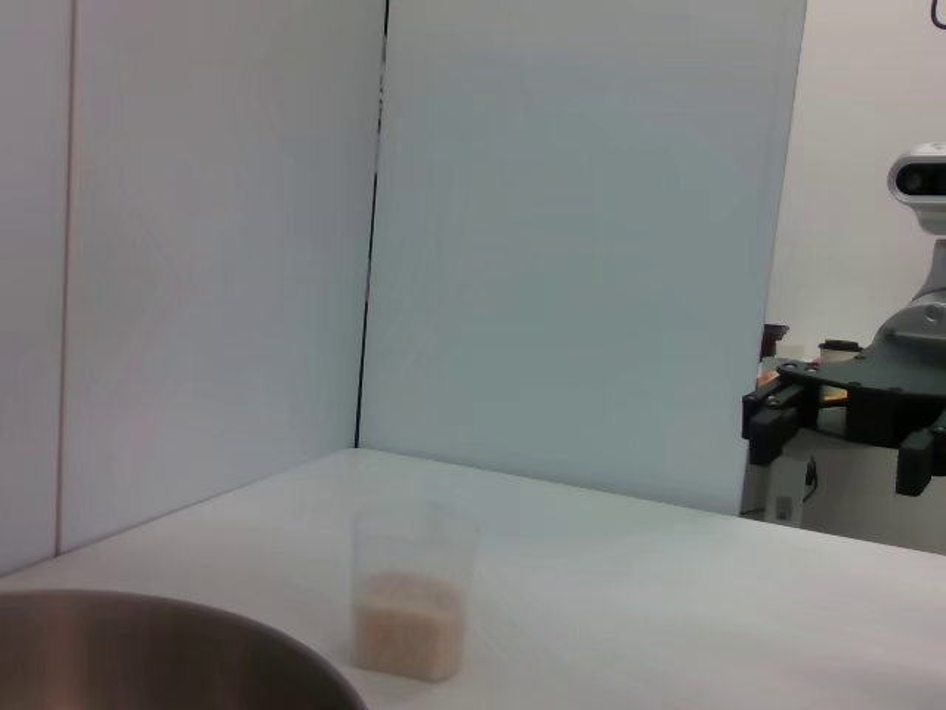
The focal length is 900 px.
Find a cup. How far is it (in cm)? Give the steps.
Position in the image: (416, 550)
Edges: (354, 581), (468, 597)
Size in the image = √((468 - 354)² + (597 - 581)²) = 115 px
Actual size ≈ 6.2 cm
Distance from the camera = focal length × actual size / size in the image = 900 × 6.2 / 115 = 48.5 cm
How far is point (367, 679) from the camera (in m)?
0.473
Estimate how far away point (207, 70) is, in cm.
67.3
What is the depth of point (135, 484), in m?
0.663
